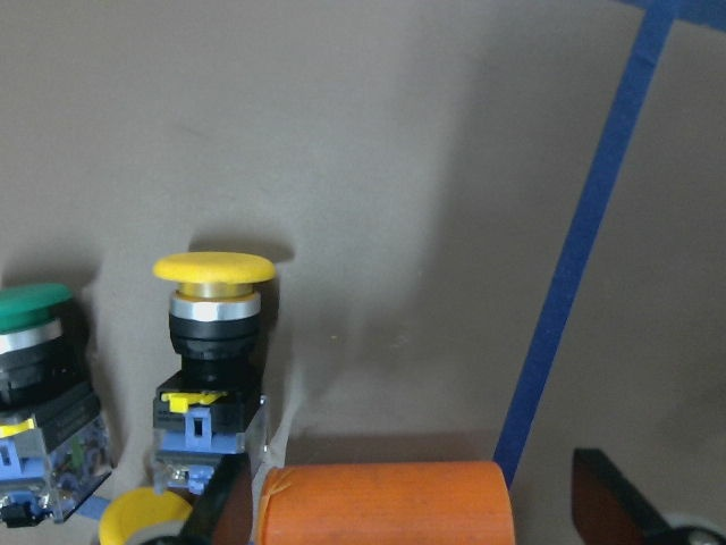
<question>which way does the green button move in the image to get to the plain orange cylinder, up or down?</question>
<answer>Down.</answer>
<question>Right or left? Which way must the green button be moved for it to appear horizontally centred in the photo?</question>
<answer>Right.</answer>
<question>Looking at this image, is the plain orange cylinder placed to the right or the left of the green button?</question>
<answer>Right.</answer>
